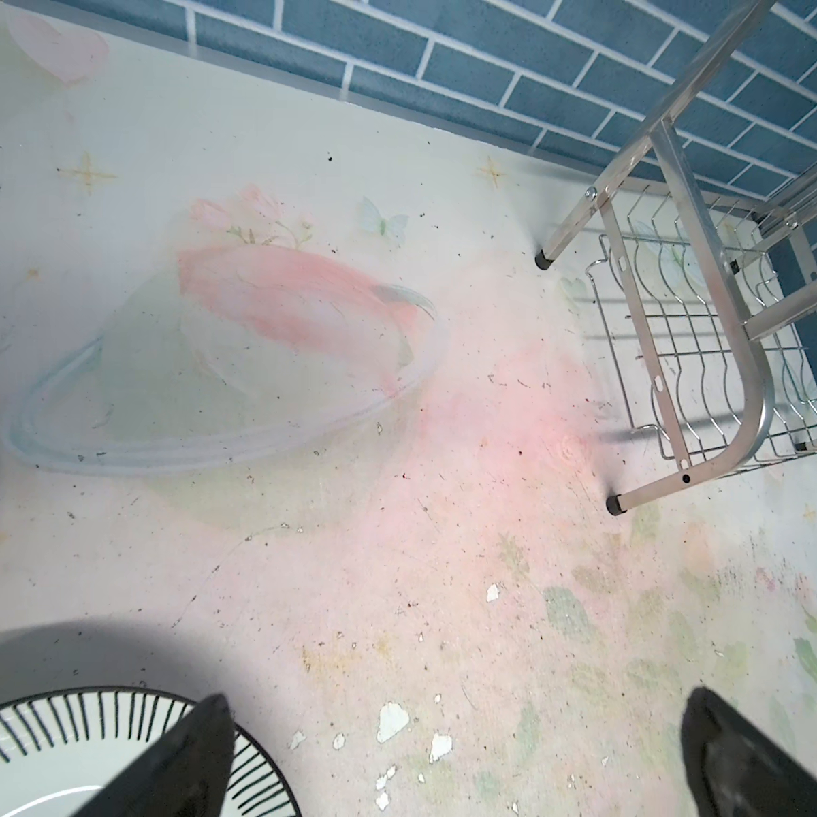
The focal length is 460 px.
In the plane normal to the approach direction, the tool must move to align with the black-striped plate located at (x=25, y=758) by 19.1cm left and 12.0cm down.
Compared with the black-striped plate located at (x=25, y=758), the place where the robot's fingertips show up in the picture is higher.
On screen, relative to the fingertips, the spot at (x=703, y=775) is lower.
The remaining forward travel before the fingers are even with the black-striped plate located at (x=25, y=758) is 5.8cm.
